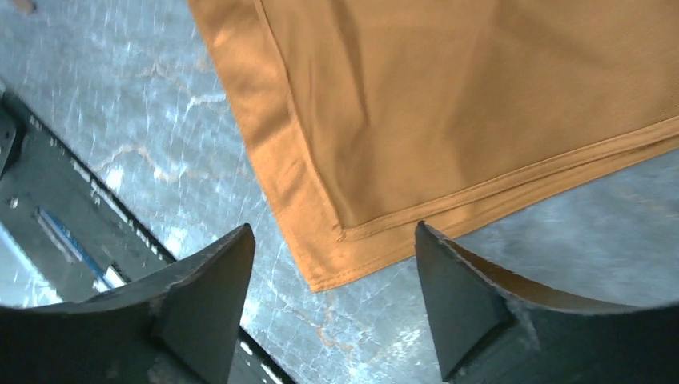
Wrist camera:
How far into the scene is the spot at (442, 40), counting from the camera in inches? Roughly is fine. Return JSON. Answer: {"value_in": 7}
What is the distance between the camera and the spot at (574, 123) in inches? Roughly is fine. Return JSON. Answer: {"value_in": 7}
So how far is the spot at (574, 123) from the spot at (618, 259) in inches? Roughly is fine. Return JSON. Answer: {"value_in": 3}
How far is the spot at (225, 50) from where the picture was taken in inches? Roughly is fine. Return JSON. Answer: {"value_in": 9}
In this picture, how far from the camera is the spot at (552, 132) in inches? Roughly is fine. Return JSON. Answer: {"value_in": 7}
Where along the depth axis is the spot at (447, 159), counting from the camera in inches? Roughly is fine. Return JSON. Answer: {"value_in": 7}
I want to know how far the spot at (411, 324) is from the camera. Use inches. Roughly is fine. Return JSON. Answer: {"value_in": 8}
